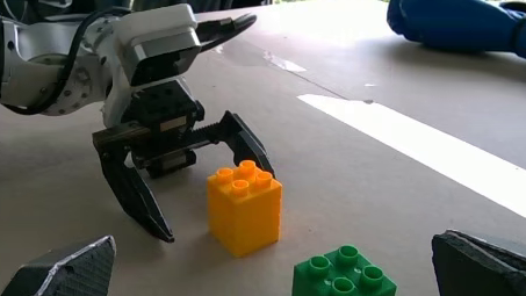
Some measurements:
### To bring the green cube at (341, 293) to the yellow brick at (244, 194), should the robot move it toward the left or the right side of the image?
left

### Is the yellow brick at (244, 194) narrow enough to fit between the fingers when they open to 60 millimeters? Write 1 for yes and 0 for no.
1

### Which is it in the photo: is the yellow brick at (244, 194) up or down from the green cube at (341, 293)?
up

